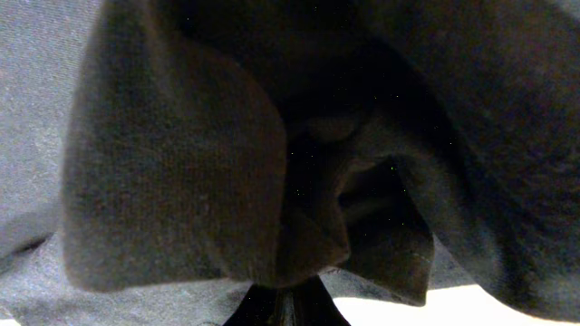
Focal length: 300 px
Which is further off, point <332, 79> or point <303, 302>?
Options: point <303, 302> | point <332, 79>
=> point <332, 79>
Estimate how far from the lens point <43, 56> is.
Options: 19.9 cm | 9.6 cm
=> 9.6 cm
Depth estimate for point <22, 102>, please.
Options: 10.4 cm | 7.3 cm
=> 10.4 cm
